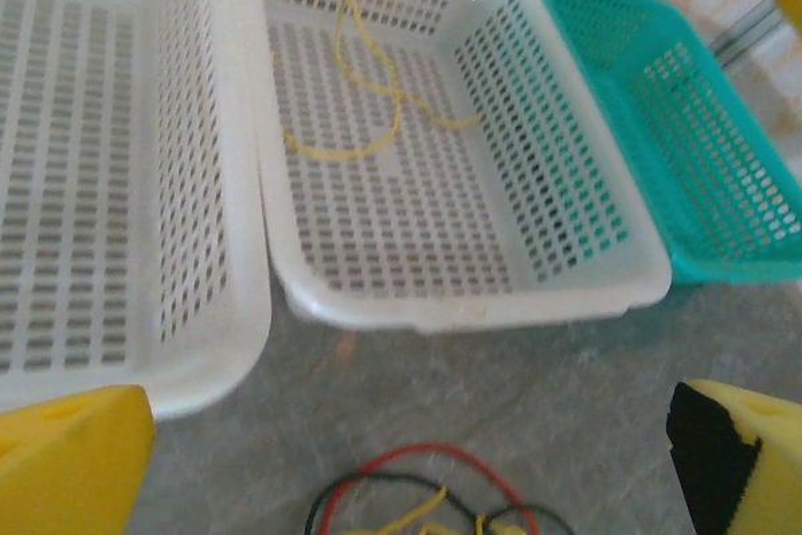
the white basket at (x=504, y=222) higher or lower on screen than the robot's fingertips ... higher
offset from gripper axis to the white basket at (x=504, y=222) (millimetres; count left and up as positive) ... [-80, -125]
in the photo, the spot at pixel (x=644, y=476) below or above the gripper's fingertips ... below
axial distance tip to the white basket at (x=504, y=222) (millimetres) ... 323
